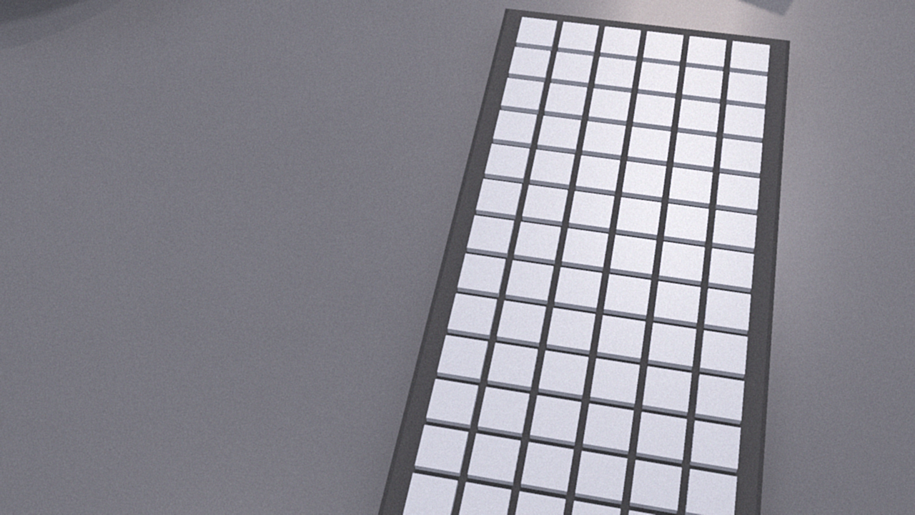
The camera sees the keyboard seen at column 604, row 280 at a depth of 46.2 centimeters.
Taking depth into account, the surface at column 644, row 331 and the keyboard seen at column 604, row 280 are 2.7 centimeters apart.
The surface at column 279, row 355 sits 46.5 centimeters from the camera.
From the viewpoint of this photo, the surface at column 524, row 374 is 43.7 centimeters away.
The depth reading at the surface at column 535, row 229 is 47.4 centimeters.
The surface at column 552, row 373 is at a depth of 43.7 centimeters.
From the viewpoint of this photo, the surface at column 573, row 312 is 45.1 centimeters away.
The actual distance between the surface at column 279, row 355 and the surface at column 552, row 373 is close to 10.9 centimeters.
